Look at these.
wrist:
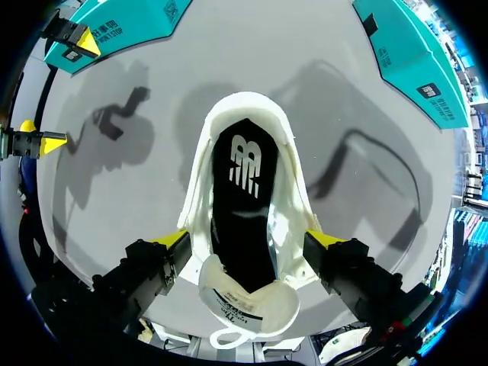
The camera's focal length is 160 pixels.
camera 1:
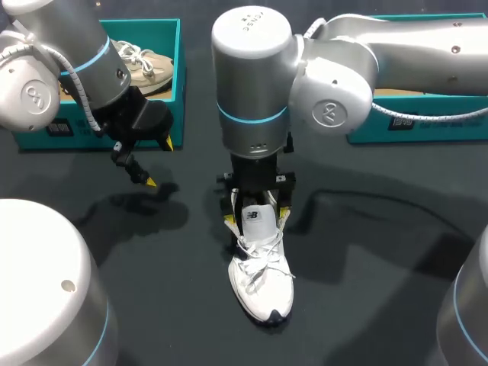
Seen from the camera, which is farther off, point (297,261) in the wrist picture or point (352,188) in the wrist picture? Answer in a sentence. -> That would be point (352,188) in the wrist picture.
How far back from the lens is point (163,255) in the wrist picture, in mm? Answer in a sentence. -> The camera is 67 millimetres from point (163,255) in the wrist picture.
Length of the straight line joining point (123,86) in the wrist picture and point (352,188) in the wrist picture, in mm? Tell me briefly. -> 407 millimetres or so.
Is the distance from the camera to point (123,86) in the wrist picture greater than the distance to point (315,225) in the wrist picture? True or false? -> true
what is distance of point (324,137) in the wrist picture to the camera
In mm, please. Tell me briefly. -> Close to 198 millimetres.
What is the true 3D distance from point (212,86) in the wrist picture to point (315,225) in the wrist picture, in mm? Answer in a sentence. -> That's roughly 201 millimetres.
